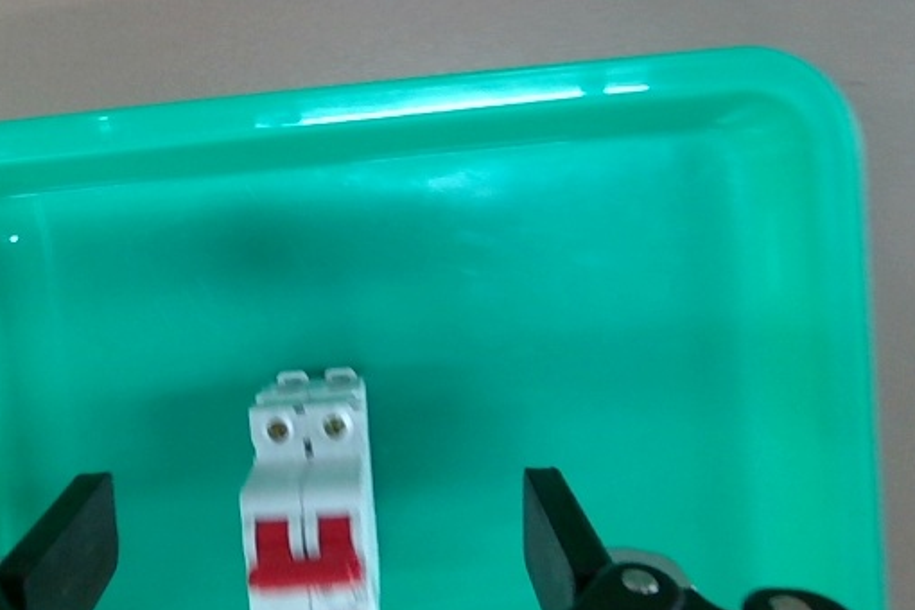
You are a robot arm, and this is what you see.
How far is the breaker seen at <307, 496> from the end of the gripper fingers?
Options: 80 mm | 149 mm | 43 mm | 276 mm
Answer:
43 mm
